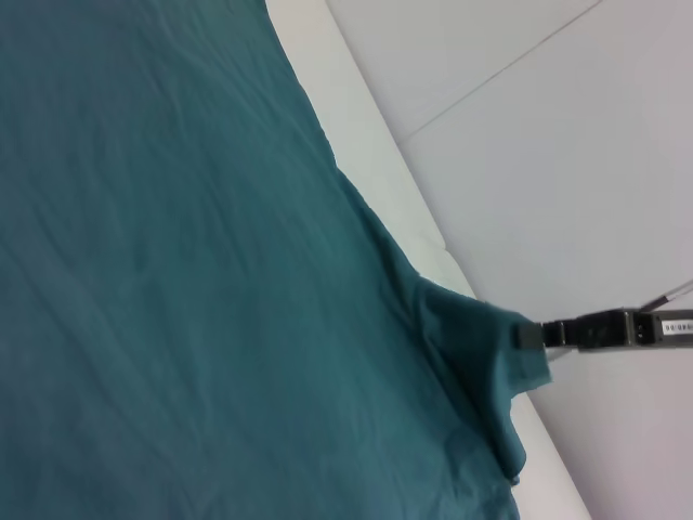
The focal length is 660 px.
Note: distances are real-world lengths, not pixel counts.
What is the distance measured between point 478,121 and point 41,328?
774 millimetres

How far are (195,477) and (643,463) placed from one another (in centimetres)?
66.5

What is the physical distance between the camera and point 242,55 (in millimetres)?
602

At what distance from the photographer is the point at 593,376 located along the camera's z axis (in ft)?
2.657

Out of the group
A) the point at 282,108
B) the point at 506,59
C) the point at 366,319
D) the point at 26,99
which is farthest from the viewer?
the point at 506,59

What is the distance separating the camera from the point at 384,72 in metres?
1.010

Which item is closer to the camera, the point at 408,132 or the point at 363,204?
the point at 363,204

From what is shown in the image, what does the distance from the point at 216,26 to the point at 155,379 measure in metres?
0.401

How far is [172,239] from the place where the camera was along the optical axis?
0.349m

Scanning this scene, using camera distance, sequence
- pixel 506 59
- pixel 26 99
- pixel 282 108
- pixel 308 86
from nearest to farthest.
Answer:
pixel 26 99
pixel 282 108
pixel 308 86
pixel 506 59

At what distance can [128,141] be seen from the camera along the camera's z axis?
367 mm

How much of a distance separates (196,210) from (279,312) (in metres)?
0.079

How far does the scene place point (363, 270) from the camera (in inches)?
22.28

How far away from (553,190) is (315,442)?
60.6 centimetres

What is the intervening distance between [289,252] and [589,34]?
0.601 meters

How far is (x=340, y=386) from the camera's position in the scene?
1.384ft

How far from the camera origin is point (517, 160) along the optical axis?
0.887 metres

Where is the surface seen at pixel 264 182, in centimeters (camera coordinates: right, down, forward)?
(-5.6, -6.1, 49.3)

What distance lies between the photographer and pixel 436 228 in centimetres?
91.5

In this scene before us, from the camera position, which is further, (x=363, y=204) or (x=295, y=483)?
(x=363, y=204)

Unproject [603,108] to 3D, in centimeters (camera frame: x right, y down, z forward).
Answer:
(33.2, -19.5, 83.5)

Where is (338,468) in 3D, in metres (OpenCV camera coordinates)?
(0.000, 0.113, 0.367)

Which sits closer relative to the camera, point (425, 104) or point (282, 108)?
point (282, 108)
